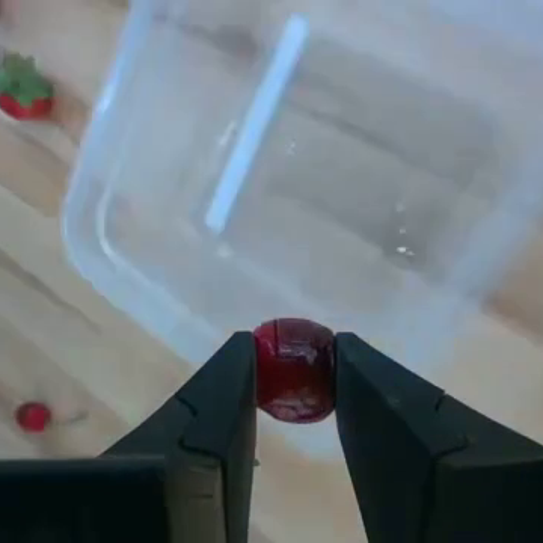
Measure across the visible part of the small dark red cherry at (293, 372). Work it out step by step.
True size ~ 2.2 cm
Endpoints: (293, 319), (293, 423)
Size in pixels = 423 - 319 = 104 px
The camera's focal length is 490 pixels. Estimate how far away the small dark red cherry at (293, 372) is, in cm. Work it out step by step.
Distance = focal length * true size / size in pixels = 490 * 2.2 / 104 = 10.4 cm
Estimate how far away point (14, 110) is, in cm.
29.6
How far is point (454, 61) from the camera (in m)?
0.208
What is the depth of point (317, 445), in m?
0.261
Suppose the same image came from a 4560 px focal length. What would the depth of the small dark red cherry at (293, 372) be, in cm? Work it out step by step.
Distance = focal length * true size / size in pixels = 4560 * 2.2 / 104 = 96.5 cm
